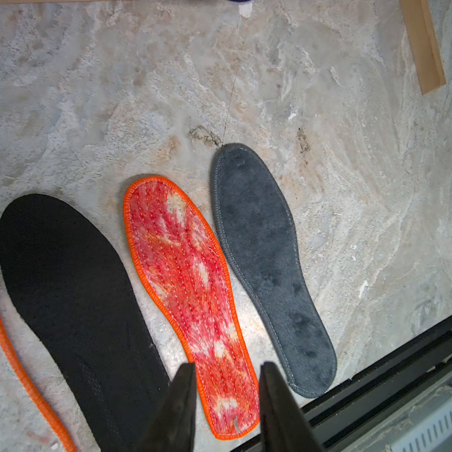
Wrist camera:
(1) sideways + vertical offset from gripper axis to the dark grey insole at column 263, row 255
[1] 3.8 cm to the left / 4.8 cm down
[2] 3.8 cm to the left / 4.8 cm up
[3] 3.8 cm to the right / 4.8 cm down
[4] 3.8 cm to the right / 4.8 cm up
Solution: 3
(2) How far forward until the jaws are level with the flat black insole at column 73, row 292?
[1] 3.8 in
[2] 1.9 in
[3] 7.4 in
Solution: 1
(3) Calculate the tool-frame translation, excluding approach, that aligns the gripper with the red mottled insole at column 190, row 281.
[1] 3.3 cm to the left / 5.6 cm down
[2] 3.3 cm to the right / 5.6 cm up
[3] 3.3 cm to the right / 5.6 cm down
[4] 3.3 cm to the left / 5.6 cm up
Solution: 1
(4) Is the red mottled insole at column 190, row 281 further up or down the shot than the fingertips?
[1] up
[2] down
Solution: 1
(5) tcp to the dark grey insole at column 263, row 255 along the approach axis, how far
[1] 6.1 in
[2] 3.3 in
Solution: 1
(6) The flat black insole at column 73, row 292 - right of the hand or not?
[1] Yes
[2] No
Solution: 2
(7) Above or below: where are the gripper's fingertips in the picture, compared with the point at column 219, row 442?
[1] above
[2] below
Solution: 1
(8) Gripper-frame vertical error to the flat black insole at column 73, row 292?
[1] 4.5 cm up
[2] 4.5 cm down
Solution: 2
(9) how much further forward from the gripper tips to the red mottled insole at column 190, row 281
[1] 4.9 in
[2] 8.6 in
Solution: 1
